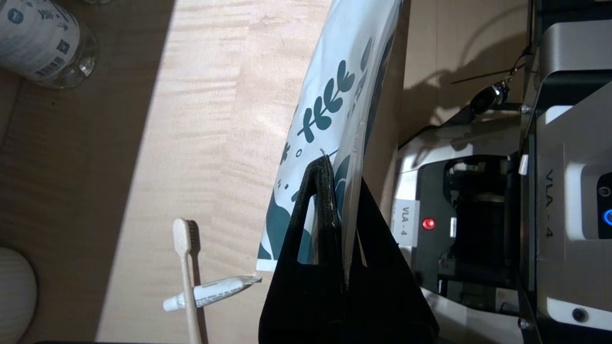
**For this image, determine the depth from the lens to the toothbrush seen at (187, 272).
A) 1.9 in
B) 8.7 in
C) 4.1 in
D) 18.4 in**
B)

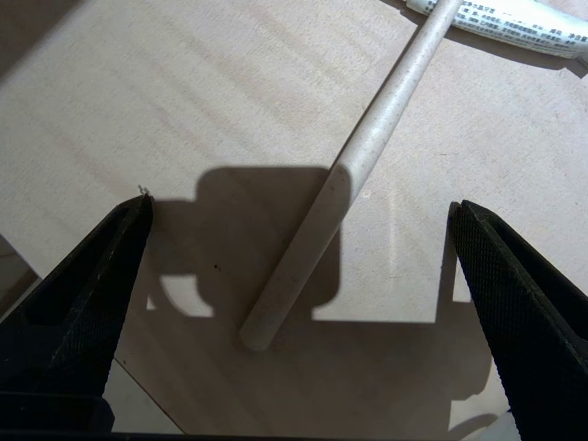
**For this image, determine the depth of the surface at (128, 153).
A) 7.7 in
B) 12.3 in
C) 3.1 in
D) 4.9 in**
D)

